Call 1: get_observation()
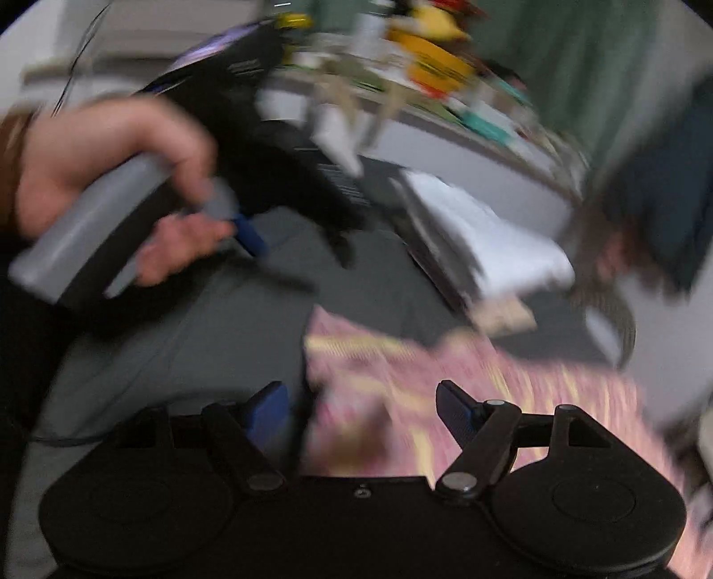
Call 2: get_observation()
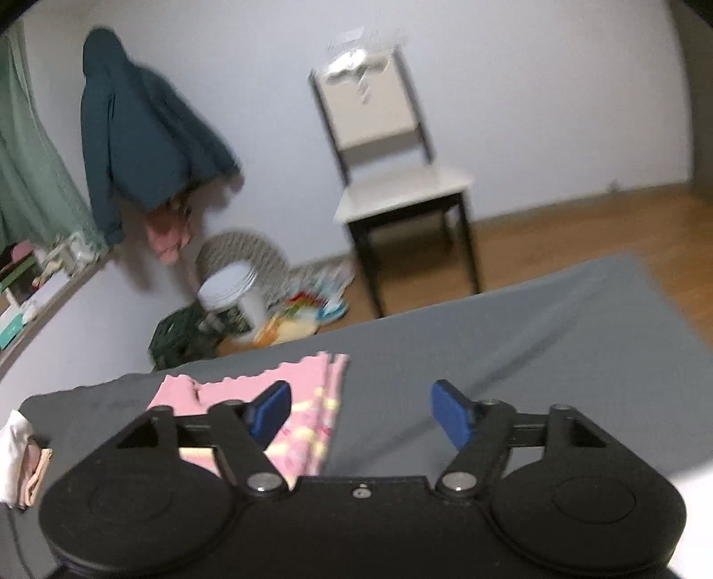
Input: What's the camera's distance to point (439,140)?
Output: approx. 49.4 inches
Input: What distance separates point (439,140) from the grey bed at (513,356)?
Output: approx. 49.3 inches
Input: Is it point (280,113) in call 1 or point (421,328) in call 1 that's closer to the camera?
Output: point (421,328) in call 1
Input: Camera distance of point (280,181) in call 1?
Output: approx. 6.8 inches
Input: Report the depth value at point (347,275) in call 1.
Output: approx. 15.3 inches
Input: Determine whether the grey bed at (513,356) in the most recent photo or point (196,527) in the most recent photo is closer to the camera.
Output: point (196,527) in the most recent photo
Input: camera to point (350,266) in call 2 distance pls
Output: approx. 59.0 inches
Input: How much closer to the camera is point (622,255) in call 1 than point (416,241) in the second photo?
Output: 18.8 inches
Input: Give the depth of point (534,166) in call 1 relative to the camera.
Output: approx. 38.1 inches
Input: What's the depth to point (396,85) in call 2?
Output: approx. 42.4 inches
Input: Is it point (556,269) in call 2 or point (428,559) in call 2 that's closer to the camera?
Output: point (428,559) in call 2
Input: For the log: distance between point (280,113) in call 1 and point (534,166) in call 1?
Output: approx. 34.1 inches
